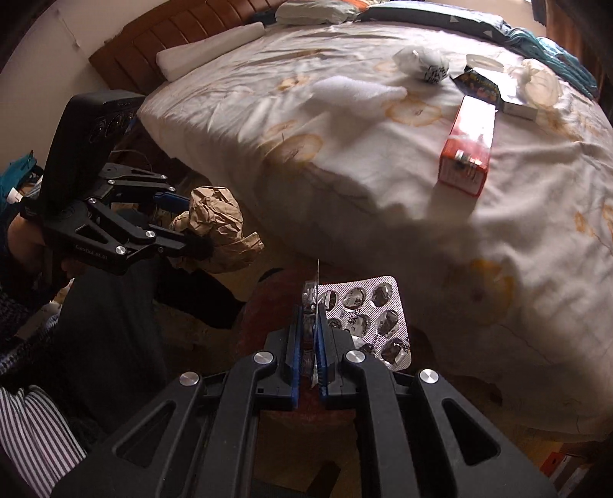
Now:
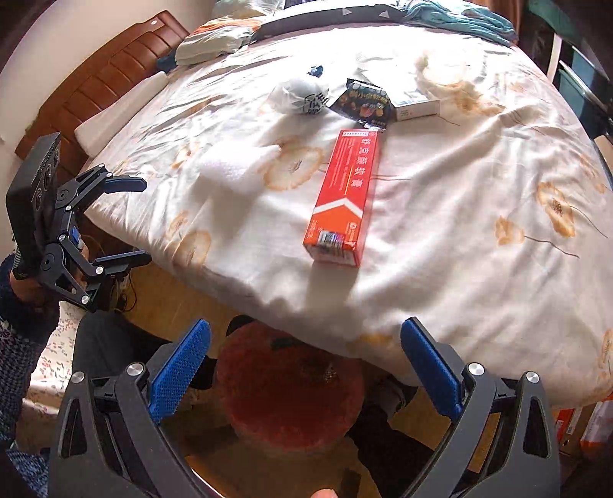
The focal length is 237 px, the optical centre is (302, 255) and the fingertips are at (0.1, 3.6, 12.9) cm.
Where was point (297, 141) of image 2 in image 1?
[417, 96]
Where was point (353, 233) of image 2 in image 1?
[485, 162]
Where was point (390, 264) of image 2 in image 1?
[503, 205]
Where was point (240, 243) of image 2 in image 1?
[357, 151]
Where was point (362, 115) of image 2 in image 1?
[478, 94]
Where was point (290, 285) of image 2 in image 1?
[411, 195]
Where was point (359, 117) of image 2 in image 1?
[476, 95]
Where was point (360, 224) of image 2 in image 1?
[488, 160]
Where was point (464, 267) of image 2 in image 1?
[554, 234]
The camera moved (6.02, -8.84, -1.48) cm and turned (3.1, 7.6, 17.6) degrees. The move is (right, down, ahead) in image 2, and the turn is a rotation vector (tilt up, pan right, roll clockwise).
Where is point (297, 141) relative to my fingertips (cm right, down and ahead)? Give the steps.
Match in image 1: (417, 96)
Lens distortion: too large to triangulate
Depth ~ 28.4 cm
Right of the camera ~ -0.7 cm
Down from the camera ~ -14.8 cm
Offset = (right, down, depth) - fingertips = (-0.7, -14.8, 28.4) - (0.1, 3.6, 12.9) = (-0.8, -18.4, 15.5) cm
Between the fingers? no
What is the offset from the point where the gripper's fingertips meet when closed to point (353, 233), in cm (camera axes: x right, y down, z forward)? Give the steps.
Match in image 1: (485, 162)
Lens distortion: too large to triangulate
Depth ~ 17.0 cm
Right of the camera = (x - centre x) * depth / focal length = (353 - 302) * 17.0 / 237 = 3.7 cm
Down from the camera = (y - centre y) * depth / focal length = (233 - 255) * 17.0 / 237 = -1.6 cm
Offset = (right, down, depth) - fingertips = (3.7, -1.6, 17.0) - (0.1, 3.6, 12.9) = (3.6, -5.2, 4.1) cm
Between the fingers? no
